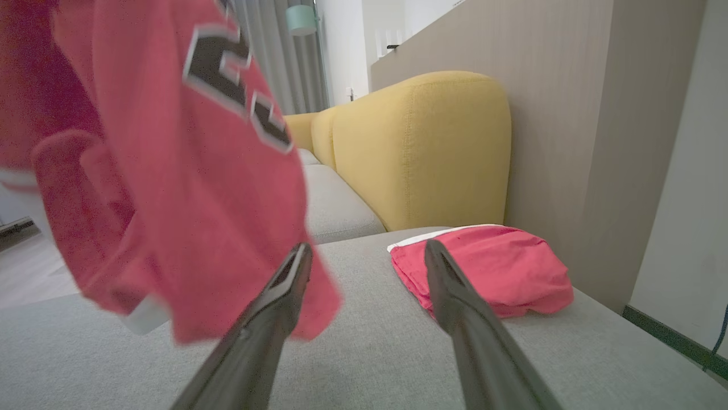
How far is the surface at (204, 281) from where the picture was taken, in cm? 13.3
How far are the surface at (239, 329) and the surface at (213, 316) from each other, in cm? 8.5
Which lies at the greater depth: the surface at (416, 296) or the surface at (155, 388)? surface at (416, 296)
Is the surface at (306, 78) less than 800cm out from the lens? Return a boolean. true
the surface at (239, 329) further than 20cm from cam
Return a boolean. false
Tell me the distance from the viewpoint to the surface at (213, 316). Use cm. 14.0
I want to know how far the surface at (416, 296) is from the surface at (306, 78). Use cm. 368.4
